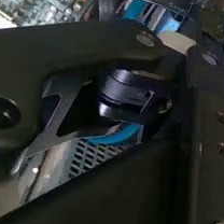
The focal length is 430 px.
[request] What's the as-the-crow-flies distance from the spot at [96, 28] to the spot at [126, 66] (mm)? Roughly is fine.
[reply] 12 mm
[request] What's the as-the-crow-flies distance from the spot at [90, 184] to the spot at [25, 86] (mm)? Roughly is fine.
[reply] 21 mm
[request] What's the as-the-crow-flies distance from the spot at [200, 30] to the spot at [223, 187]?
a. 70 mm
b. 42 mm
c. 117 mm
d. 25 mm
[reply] a
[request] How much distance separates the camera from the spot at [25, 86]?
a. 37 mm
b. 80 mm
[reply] b
